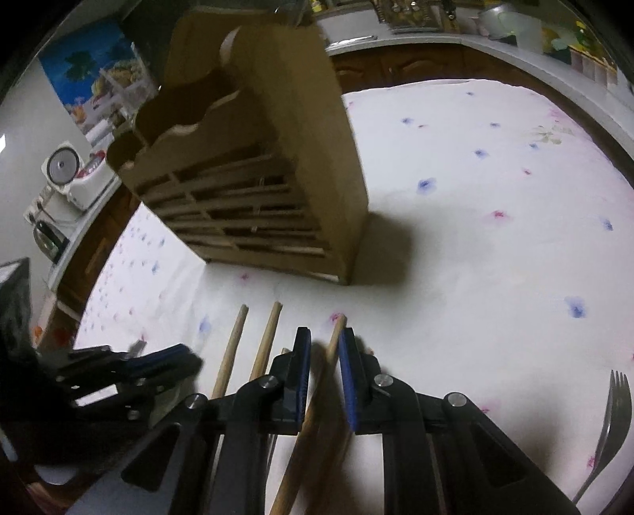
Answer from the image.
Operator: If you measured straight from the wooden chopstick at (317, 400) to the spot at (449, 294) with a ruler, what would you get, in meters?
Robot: 0.089 meters
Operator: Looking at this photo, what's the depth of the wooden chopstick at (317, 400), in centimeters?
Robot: 11.2 centimeters
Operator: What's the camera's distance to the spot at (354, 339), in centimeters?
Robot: 10.6 centimeters
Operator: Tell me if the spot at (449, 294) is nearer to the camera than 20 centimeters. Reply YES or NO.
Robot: YES
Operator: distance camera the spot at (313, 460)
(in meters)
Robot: 0.094 meters
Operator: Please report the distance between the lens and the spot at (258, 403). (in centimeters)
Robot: 6.8 centimeters
